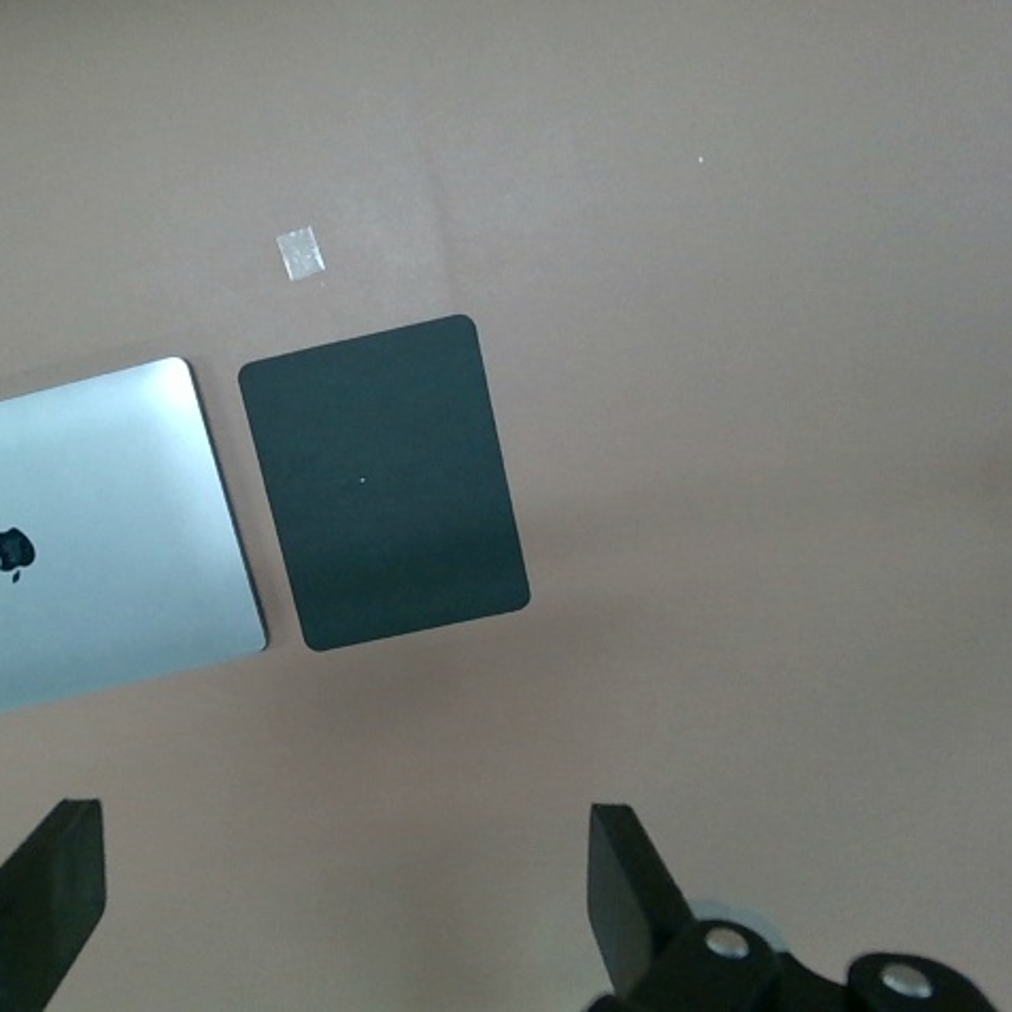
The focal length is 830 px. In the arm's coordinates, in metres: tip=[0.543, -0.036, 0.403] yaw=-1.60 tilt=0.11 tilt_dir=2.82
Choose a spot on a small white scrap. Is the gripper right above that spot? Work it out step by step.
Small white scrap: pixel (300, 251)
Where the gripper would land: (404, 485)
Error right in the picture ~ -0.066 m
Error up in the picture ~ 0.155 m
Picture right, in the arm's axes = (cos(yaw), sin(yaw)) = (cos(-1.60), sin(-1.60)) = (-0.029, -1.000)
Picture up, in the arm's axes = (-sin(yaw), cos(yaw)) = (1.000, -0.029)
Move = error right * picture right + error up * picture up = -0.066 * (-0.029, -1.000) + 0.155 * (1.000, -0.029) = (0.157, 0.062) m
New position = tip + move = (0.543, -0.036) + (0.157, 0.062) = (0.700, 0.026) m
Length of the move = sqrt(0.157**2 + 0.062**2) = 0.169 m
Lined up (within 0.02 m)? 0.169 >= 0.02, so no
